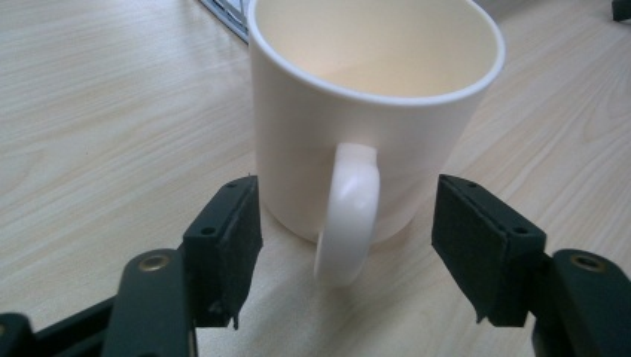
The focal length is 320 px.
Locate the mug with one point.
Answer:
[357,112]

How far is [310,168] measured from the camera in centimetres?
10.2

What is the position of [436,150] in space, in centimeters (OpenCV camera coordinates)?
(3.6, -0.8, 9.6)

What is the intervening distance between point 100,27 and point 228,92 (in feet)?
0.396

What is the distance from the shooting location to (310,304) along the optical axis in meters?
0.135

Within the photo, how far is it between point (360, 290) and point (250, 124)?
113 millimetres

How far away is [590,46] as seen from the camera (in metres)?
0.286

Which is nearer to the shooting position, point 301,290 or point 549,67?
point 301,290

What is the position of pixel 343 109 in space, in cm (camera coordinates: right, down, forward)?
(0.7, -1.6, 7.6)

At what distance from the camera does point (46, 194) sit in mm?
153

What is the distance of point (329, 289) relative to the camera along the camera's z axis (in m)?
0.140

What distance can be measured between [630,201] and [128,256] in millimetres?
267

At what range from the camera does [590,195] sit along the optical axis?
185 mm

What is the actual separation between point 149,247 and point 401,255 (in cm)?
11.5

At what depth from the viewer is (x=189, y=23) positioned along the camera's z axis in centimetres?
25.0

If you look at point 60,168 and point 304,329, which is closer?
point 304,329

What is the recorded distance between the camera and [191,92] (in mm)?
203
